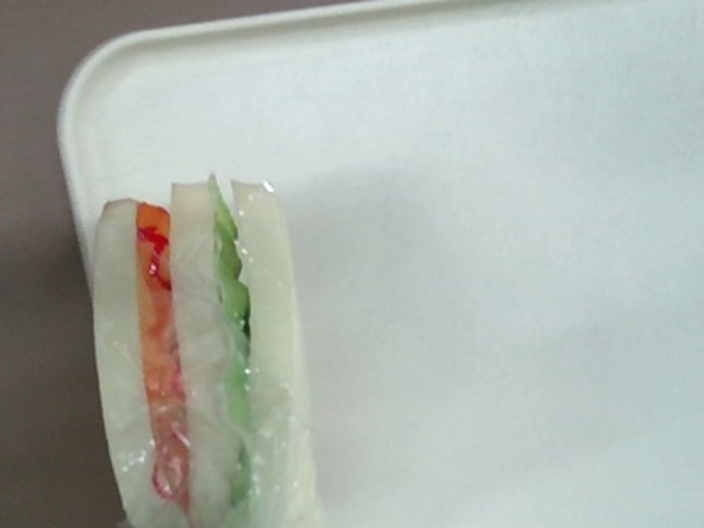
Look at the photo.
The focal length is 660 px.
So how far away from us is the spot at [24, 28] in this picture? Reply in plain English. Answer: I'd estimate 8.8 inches.
The cream tray located at [577, 304] nearer to the lens than the spot at [296, 471]? Answer: No.
Point to a wrapped sandwich. Answer: [202, 393]
